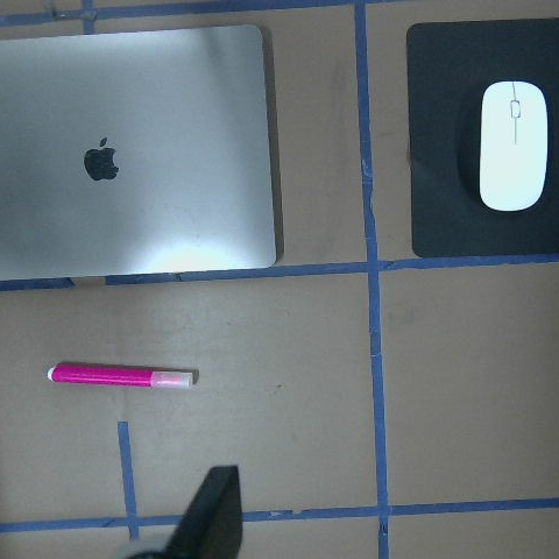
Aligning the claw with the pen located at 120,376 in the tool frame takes 24.0 cm to the left and 7.2 cm down.
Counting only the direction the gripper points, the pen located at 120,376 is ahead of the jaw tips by 34.3 cm.
